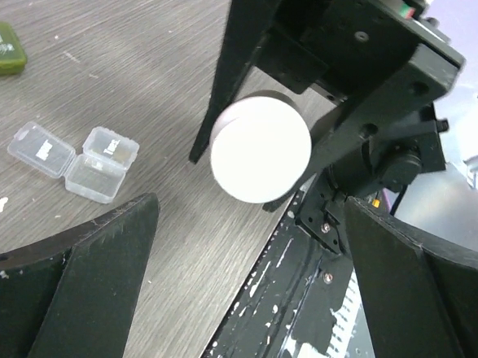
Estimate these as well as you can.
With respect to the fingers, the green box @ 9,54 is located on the left.
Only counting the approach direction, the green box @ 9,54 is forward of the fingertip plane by 14.6 centimeters.
